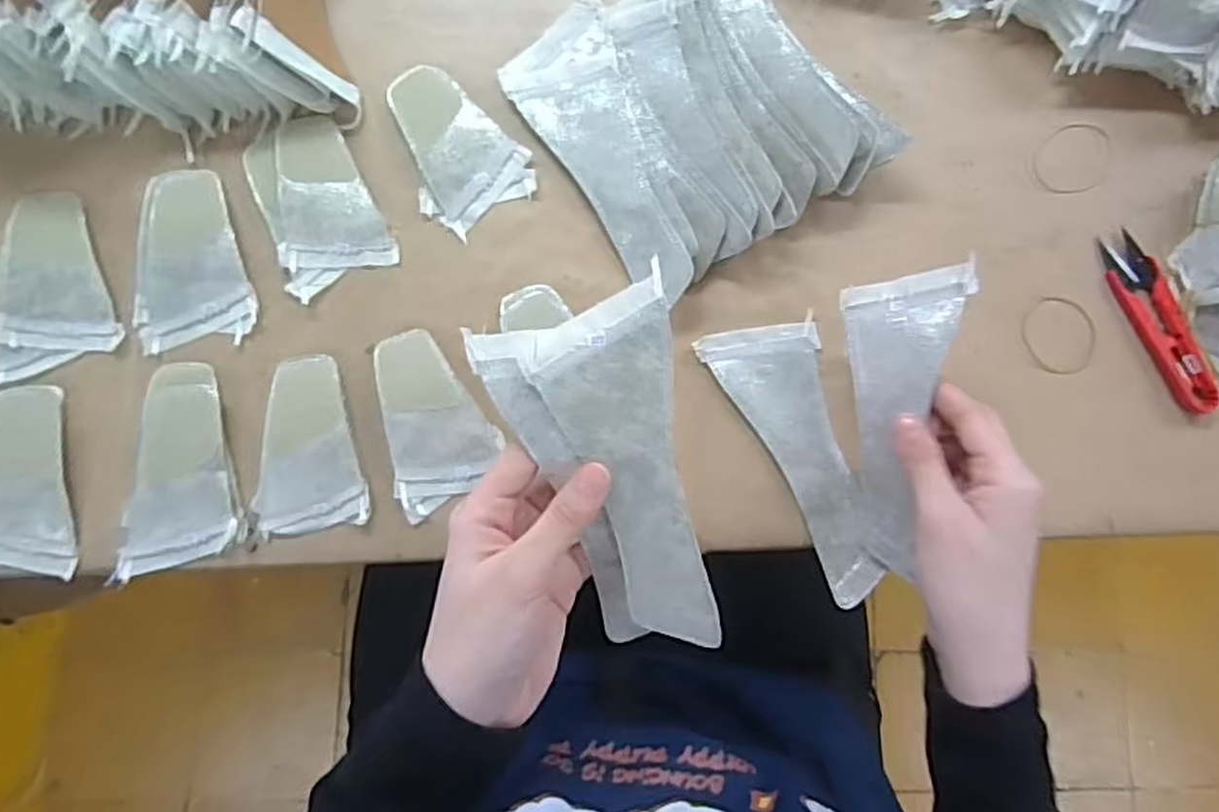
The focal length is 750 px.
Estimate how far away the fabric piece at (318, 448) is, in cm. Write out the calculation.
Edge pixels: (311, 356), (311, 534)
True size ≈ 9.7 cm
Size in pixels = 534 - 356 = 178 px
Distance from the camera = focal length × true size / size in pixels = 750 × 9.7 / 178 = 40.9 cm
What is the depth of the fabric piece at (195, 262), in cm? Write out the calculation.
Edge pixels: (185, 168), (185, 346)
True size ≈ 10.1 cm
Size in pixels = 346 - 168 = 178 px
Distance from the camera = focal length × true size / size in pixels = 750 × 10.1 / 178 = 42.6 cm
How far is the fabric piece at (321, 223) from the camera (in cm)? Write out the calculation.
Edge pixels: (278, 126), (346, 274)
True size ≈ 9.4 cm
Size in pixels = √((346 - 278)² + (274 - 126)²) = 163 px
Distance from the camera = focal length × true size / size in pixels = 750 × 9.4 / 163 = 43.3 cm
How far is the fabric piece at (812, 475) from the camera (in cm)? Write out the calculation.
Edge pixels: (718, 333), (868, 597)
True size ≈ 17.3 cm
Size in pixels = √((868 - 718)² + (597 - 333)²) = 304 px
Distance from the camera = focal length × true size / size in pixels = 750 × 17.3 / 304 = 42.7 cm
